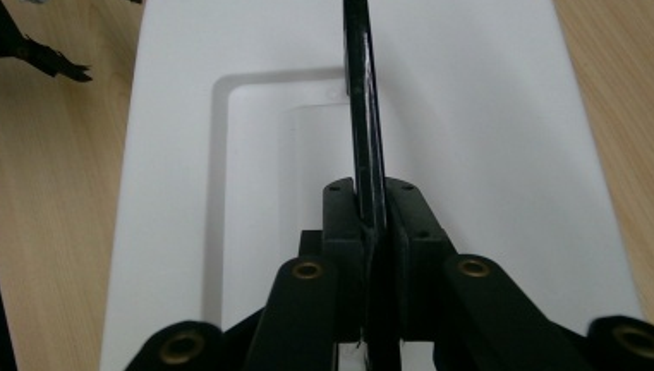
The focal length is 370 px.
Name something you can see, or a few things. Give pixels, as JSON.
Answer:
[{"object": "lid", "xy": [481, 131]}]

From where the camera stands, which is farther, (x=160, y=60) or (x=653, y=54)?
(x=653, y=54)

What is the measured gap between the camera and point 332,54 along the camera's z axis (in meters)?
0.189

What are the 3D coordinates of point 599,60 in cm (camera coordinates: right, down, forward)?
(22.9, -10.5, 30.4)

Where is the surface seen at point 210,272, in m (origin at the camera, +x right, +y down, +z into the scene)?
(-0.051, 0.038, 0.163)

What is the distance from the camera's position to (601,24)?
0.311m

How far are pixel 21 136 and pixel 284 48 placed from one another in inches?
10.50

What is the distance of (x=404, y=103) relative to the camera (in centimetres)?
17.9

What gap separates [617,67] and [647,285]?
17.6 cm

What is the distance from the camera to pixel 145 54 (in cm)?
19.5

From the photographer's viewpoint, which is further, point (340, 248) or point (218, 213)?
point (218, 213)

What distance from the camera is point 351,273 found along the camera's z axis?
0.077 metres

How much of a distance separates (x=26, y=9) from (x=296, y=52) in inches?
12.46

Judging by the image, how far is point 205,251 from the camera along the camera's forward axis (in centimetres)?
16.5

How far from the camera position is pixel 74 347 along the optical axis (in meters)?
0.275

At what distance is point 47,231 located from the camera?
296 millimetres

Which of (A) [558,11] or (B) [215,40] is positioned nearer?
(B) [215,40]

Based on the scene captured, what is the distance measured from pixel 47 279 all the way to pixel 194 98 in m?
0.212
